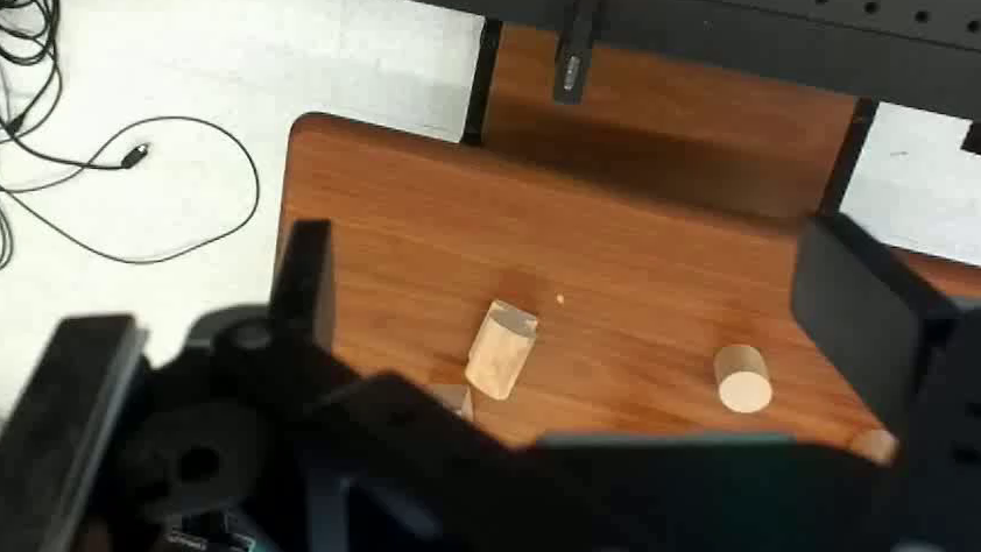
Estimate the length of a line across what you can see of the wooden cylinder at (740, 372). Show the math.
Real span ≈ 4.0 cm
Opposite edges: (734, 344), (749, 413)
Span in pixels = √((749 − 734)² + (413 − 344)²) = 71 px
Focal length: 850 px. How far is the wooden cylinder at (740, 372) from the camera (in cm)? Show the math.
Distance = focal length × real span ÷ span in pixels = 850 × 4.0 ÷ 71 = 47.9 cm
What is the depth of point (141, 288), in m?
1.632
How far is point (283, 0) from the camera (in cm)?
137.1
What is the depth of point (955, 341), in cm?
11.3
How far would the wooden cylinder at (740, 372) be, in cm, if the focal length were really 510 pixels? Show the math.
Distance = focal length × real span ÷ span in pixels = 510 × 4.0 ÷ 71 = 28.7 cm
